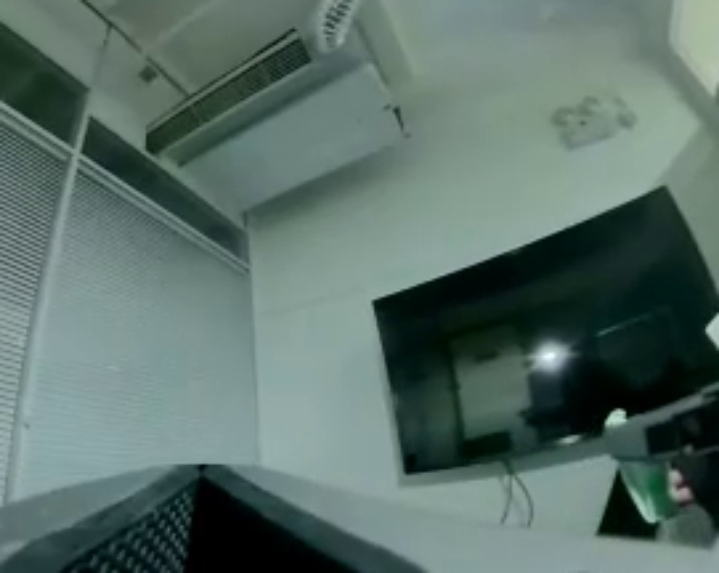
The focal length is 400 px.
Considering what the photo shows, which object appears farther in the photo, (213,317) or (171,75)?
(171,75)

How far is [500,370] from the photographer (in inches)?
59.92

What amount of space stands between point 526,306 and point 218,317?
1335 millimetres

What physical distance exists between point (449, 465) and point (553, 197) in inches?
49.69

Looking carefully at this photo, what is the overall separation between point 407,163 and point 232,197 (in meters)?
1.008

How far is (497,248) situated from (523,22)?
141.7 cm

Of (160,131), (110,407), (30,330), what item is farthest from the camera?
(160,131)

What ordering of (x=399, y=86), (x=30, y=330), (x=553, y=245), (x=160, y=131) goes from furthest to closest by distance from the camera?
(x=399, y=86) > (x=160, y=131) > (x=553, y=245) > (x=30, y=330)

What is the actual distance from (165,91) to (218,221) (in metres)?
0.845

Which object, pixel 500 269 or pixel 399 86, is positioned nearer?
pixel 500 269

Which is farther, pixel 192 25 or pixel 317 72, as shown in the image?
pixel 192 25

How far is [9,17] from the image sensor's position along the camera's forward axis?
97.1 cm

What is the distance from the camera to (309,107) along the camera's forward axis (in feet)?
5.820

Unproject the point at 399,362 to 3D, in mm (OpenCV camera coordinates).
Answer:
(164, 300, 1675)

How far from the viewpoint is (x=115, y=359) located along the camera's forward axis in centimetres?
119.8

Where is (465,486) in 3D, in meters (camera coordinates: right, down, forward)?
(0.456, 0.780, 1.602)

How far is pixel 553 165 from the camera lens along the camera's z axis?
1986 mm

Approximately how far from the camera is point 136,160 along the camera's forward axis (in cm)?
160.3

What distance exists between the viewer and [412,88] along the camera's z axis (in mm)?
2448

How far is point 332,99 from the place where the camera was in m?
1.767

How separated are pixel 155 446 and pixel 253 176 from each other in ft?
4.810

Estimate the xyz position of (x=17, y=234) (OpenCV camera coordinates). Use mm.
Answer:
(-1027, -158, 914)

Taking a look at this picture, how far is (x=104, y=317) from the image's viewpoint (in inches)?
47.13
